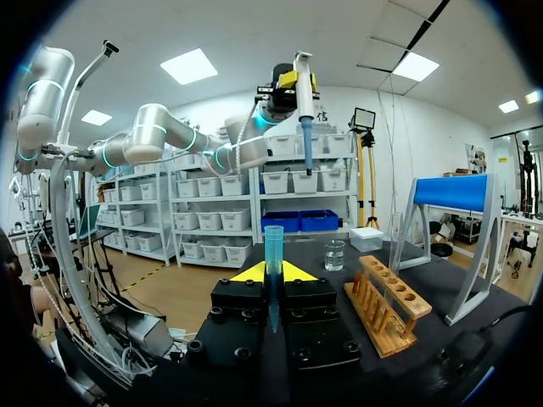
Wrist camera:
What distance separates the tube at pixel [396, 242] from the camera?

0.23 m

What distance separates the point at [137, 270] from the camera?

1.80 m

What depth does the camera see the point at [246, 80] at?

2.20 m

The point at [198, 64] or the point at [394, 129]: which one is farther away from the camera?

The point at [394, 129]

